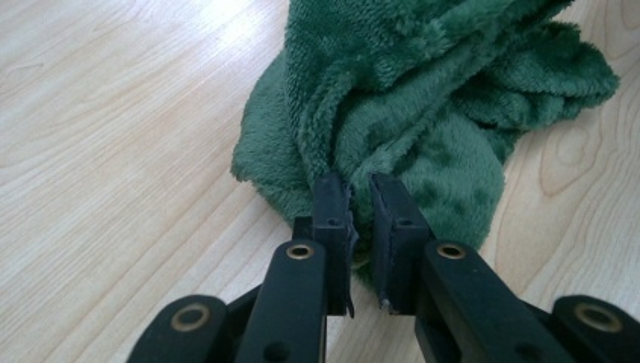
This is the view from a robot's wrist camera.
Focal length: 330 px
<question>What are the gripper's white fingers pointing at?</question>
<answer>The fingers are black, not white, and they point at the green fabric.</answer>
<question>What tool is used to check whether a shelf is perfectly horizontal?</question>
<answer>A spirit level</answer>
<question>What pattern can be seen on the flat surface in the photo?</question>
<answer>It has a pale wood-grain pattern with wavy lines.</answer>
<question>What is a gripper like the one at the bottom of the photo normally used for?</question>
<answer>Grasping and holding objects</answer>
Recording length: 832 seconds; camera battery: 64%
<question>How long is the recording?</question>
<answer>832 seconds</answer>
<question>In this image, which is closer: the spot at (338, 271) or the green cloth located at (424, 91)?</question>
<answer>the spot at (338, 271)</answer>
